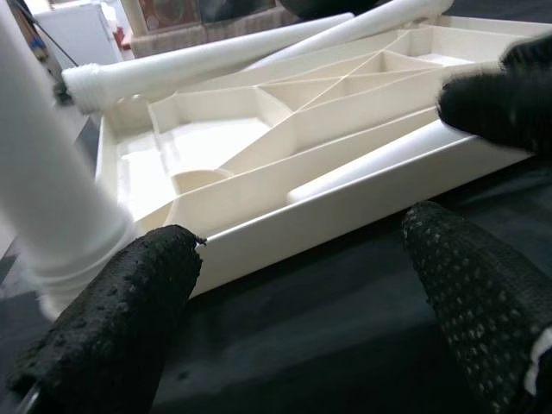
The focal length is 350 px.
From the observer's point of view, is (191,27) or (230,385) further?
(191,27)

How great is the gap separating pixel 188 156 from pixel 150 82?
4.31 inches

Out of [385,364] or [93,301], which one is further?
[385,364]

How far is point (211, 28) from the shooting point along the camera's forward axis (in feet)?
3.345

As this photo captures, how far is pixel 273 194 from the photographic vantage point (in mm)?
200

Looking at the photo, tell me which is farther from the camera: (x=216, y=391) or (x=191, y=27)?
(x=191, y=27)

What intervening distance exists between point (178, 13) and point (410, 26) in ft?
2.741

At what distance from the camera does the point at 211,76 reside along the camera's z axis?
0.367 meters

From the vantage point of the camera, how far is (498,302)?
6.5 centimetres

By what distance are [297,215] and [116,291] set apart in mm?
105

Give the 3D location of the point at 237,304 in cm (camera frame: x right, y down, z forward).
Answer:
(-2.1, 4.6, 17.0)

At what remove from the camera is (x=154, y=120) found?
0.330 m

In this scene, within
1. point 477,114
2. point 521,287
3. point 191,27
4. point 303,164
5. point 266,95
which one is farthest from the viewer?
point 191,27

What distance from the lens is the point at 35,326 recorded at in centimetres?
18.0

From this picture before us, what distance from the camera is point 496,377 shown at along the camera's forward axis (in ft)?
0.210

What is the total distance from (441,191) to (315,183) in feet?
0.234

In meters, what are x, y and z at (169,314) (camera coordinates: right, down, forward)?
(-0.025, 0.023, 0.078)

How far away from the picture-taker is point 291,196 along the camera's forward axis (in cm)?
19.0

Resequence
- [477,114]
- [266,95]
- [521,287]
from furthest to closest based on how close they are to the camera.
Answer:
[266,95]
[477,114]
[521,287]

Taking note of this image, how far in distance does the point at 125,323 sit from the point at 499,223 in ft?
0.614

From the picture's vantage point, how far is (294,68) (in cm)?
38.1

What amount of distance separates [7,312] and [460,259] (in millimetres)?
227

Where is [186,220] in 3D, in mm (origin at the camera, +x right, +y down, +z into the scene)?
(-47, 6, 177)
